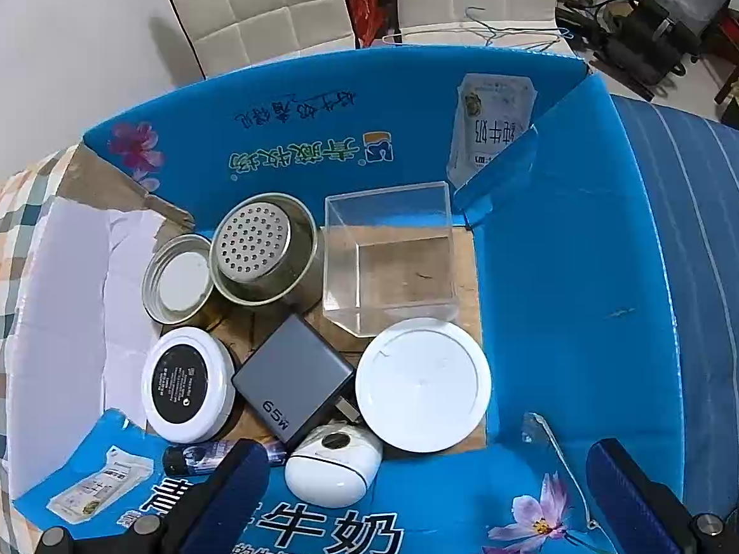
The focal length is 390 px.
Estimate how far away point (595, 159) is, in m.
0.152
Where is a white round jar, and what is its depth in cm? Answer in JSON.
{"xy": [188, 385], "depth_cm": 19.8}
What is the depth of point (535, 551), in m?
0.135
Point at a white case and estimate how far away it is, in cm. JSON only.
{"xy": [331, 471], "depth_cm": 17.5}
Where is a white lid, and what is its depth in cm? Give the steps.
Position in the image: (423, 385)
Edges: (375, 433), (471, 336)
Span in pixels = √((471 − 375)² + (433 − 336)²) = 136 px
True span ≈ 6.5 cm
Depth = focal length × true span / span in pixels = 390 × 6.5 / 136 = 18.6 cm
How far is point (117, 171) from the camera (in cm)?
19.1
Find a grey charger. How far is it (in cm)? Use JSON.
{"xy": [293, 378], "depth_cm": 19.9}
